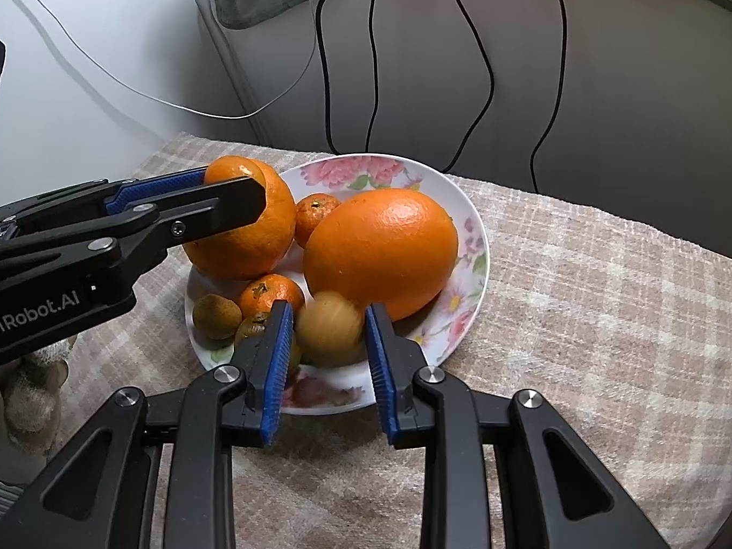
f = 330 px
> In image pixels, stepping by dx = x of the large orange near (x=386, y=245) minus x of the kiwi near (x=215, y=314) moves you which way, right or left?
right
> From the camera's spot, on which side of the kiwi should I tell someone to look for the large orange near (x=386, y=245), right or left?
right
